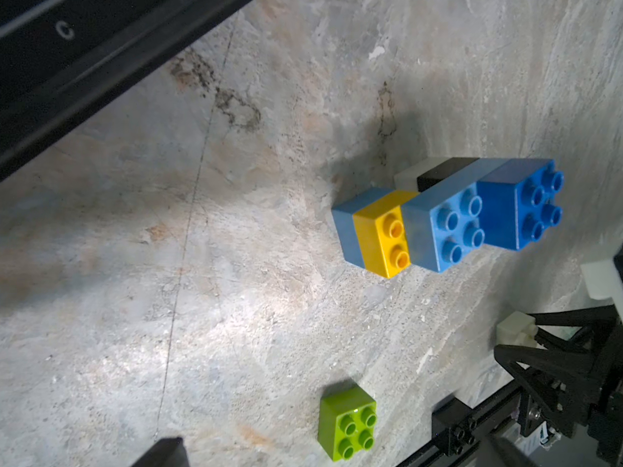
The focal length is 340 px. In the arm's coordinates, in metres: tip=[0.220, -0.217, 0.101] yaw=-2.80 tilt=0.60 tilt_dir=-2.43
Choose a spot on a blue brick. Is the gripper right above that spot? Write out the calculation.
Blue brick: pixel (517, 189)
Spot straight below the gripper: (232, 326)
Error right in the picture ≈ 0.109 m
Error up in the picture ≈ 0.063 m
Picture right, in the arm's axes = (cos(yaw), sin(yaw)) = (cos(-2.80), sin(-2.80)) = (-0.942, -0.335)
Picture up, in the arm's axes = (-sin(yaw), cos(yaw)) = (0.335, -0.942)
Move = error right * picture right + error up * picture up = 0.109 * (-0.942, -0.335) + 0.063 * (0.335, -0.942) = (-0.082, -0.096) m
New position = tip + move = (0.220, -0.217) + (-0.082, -0.096) = (0.138, -0.313) m
Length of the move = sqrt((-0.082)^2 + (-0.096)^2) = 0.126 m
Lined up (within 0.02 m)? 0.126 >= 0.02, so no
